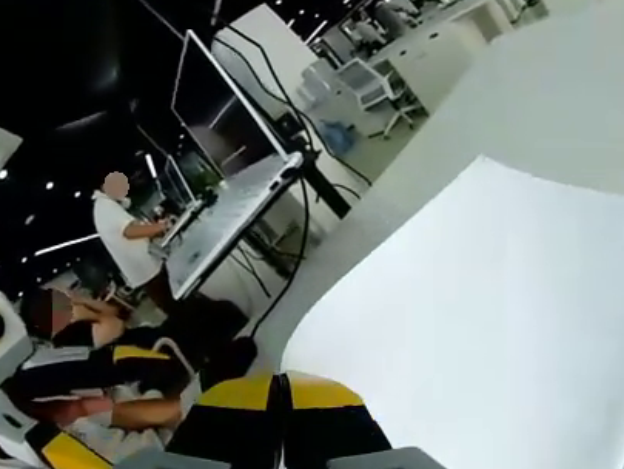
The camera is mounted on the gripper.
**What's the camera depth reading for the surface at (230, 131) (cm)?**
51.7

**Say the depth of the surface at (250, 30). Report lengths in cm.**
392.0

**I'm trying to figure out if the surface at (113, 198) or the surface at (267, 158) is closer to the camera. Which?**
surface at (267, 158)

